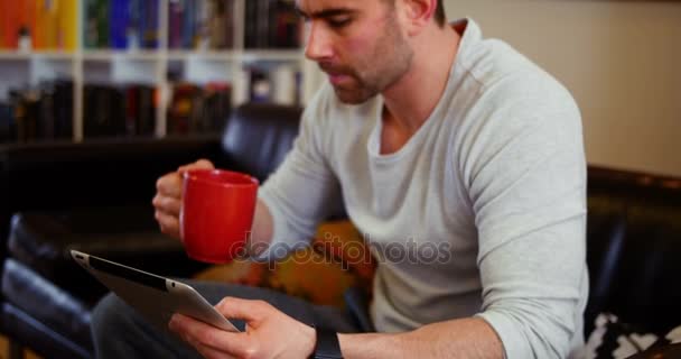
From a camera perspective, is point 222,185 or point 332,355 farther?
point 222,185

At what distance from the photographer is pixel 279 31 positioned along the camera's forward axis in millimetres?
3475

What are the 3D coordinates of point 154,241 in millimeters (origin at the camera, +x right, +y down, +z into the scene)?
(-434, 145, 1825)

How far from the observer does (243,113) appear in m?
2.53

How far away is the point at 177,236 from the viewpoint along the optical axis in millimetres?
1253

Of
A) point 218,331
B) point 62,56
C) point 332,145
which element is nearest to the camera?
point 218,331

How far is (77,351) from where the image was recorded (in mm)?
1817

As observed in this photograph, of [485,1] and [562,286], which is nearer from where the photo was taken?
[562,286]

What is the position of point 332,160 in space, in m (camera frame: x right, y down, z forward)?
(-0.02, -0.03, 1.40)

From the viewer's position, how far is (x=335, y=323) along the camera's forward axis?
4.43ft

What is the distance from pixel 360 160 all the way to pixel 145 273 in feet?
2.01

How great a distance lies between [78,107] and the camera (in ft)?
11.4

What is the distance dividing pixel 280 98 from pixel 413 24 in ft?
7.73

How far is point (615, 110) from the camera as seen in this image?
251 centimetres

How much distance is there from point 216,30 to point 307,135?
2211mm

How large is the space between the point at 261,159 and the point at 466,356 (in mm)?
1549

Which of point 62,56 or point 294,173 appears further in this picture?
point 62,56

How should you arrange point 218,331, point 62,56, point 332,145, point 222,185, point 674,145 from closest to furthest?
point 218,331
point 222,185
point 332,145
point 674,145
point 62,56

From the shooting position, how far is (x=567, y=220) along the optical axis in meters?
0.96

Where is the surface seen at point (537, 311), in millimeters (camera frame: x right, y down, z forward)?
(231, 154, 921)

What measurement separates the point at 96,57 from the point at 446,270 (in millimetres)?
2703

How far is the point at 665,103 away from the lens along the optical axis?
7.95ft

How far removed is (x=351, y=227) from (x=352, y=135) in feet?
1.25
